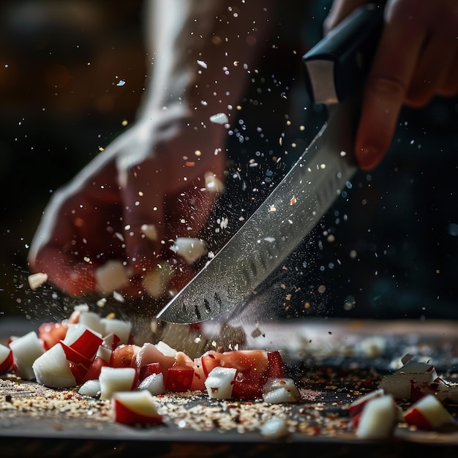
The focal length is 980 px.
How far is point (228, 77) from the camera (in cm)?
82.7
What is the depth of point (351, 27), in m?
0.631
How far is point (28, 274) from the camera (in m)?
0.695
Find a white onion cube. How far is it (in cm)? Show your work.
Location: (220, 383)
Edge pixels: (213, 398), (227, 367)
Size in the image = √((227 − 213)² + (398 − 367)²) = 34 px
Physical size ≈ 2.0 cm
Depth = focal length × physical size / size in the image = 980 × 2.0 / 34 = 57.6 cm
